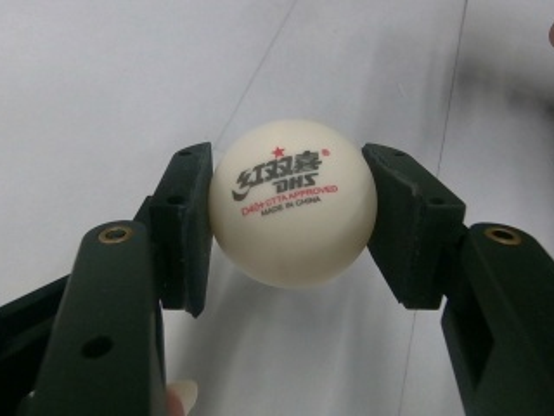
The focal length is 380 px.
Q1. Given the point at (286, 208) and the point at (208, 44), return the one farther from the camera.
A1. the point at (208, 44)

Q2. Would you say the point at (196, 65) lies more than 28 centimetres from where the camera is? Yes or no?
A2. no

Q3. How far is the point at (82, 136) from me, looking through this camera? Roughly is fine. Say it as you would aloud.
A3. fourteen centimetres

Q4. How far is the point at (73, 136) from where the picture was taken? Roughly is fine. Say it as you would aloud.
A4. fourteen centimetres

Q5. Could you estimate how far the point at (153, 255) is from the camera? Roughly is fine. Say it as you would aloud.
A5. seven centimetres

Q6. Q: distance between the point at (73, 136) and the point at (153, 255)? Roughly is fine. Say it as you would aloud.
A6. nine centimetres

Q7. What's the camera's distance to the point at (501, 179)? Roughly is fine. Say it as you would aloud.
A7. eighteen centimetres

